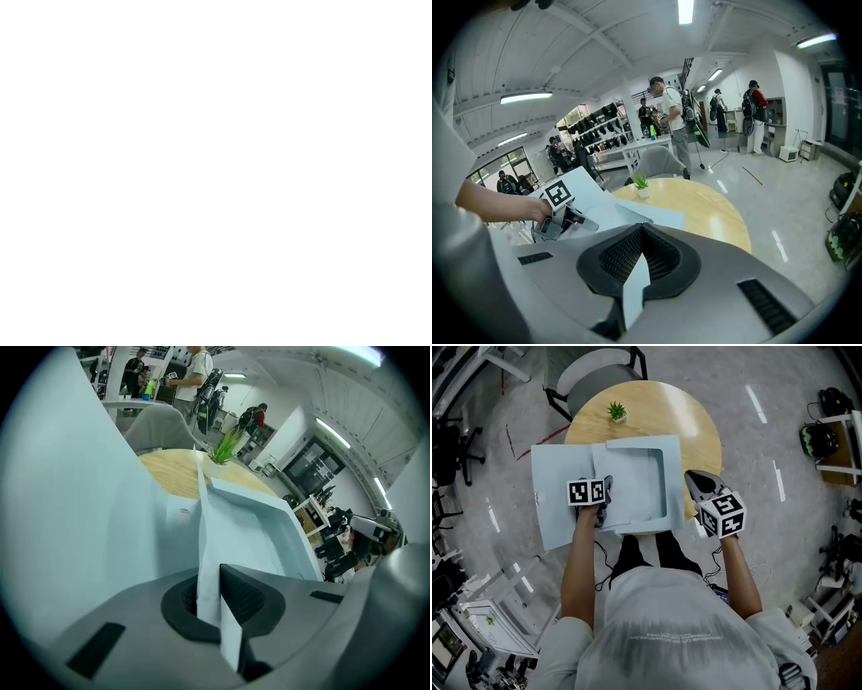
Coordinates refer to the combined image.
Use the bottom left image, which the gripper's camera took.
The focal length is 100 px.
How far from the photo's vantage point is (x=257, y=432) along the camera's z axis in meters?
2.333

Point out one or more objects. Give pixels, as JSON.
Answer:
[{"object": "sheet", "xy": [209, 537]}]

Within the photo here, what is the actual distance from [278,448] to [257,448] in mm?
972

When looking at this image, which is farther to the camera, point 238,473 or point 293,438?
point 293,438

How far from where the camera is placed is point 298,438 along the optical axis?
2.543 m

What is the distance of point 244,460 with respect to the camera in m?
2.676

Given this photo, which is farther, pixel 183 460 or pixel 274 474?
pixel 274 474

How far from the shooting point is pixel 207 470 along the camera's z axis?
0.235m

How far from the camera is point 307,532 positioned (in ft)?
4.856

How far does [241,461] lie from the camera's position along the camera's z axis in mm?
2726

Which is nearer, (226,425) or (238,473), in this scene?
(238,473)

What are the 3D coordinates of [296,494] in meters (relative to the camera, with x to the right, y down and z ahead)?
(3.627, -1.033, 3.870)

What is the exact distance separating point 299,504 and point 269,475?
1639 mm

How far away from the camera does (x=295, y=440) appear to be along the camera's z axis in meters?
2.590

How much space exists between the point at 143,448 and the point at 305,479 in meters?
5.683

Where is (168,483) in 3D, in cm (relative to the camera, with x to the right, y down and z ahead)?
(-9.6, -6.7, 19.0)

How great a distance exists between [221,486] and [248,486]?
0.688ft

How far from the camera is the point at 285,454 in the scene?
3.206 meters
